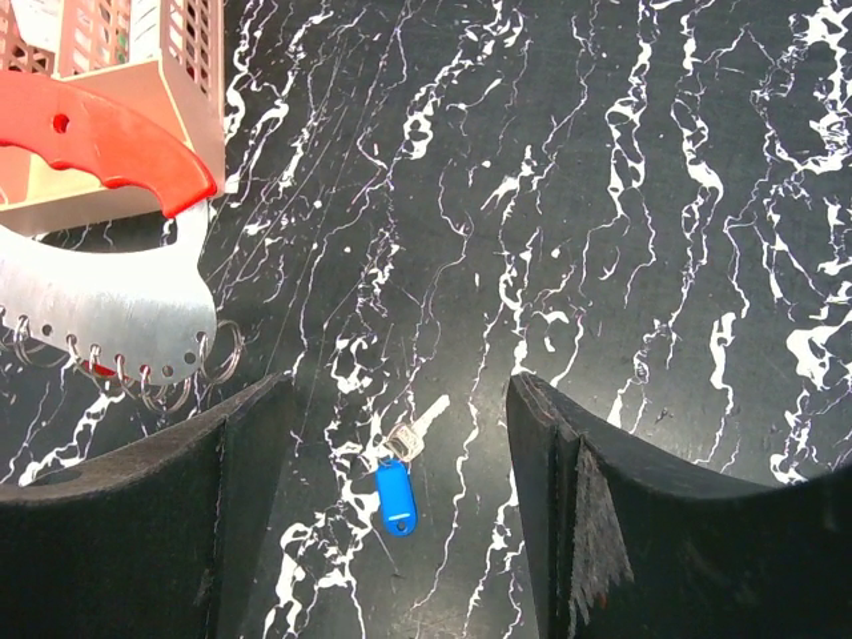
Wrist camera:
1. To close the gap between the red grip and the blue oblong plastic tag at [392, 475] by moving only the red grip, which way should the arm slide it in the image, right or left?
right
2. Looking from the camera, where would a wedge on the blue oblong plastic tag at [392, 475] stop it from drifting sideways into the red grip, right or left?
left
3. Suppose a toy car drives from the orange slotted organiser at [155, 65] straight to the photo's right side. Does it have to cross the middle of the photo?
yes
